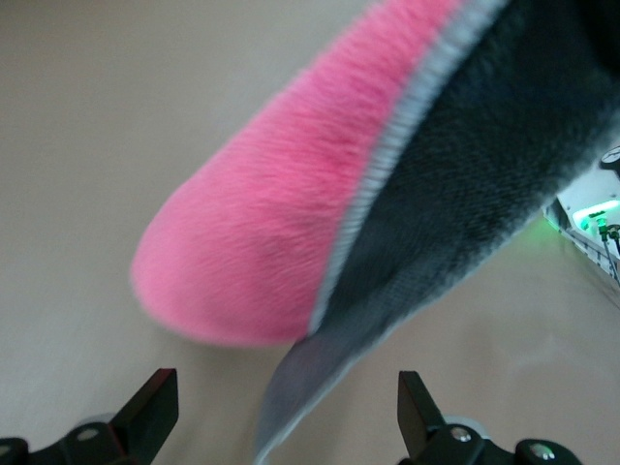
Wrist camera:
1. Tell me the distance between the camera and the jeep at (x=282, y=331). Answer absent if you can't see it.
absent
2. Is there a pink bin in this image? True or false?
false
